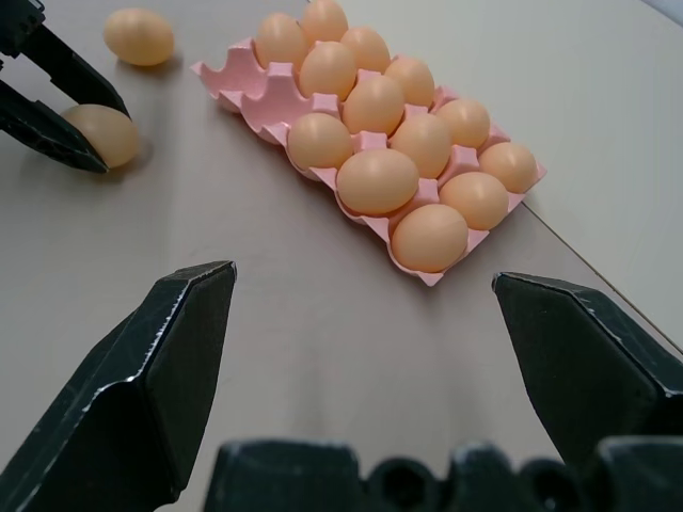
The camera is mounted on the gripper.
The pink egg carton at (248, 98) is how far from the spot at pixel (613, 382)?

About 281 mm.

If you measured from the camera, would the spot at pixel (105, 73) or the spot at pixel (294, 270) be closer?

The spot at pixel (294, 270).

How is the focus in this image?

Slightly soft, with the nearest gripper parts blurry.

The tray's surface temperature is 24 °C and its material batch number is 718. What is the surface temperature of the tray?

The tray's surface temperature is 24 °C.

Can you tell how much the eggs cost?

No, I can't tell the price of the eggs from the photo.

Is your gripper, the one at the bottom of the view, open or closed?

My gripper is open, with its two jaws spread wide apart.

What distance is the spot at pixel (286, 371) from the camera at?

About 227 mm.

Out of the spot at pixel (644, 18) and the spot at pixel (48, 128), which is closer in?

The spot at pixel (48, 128).

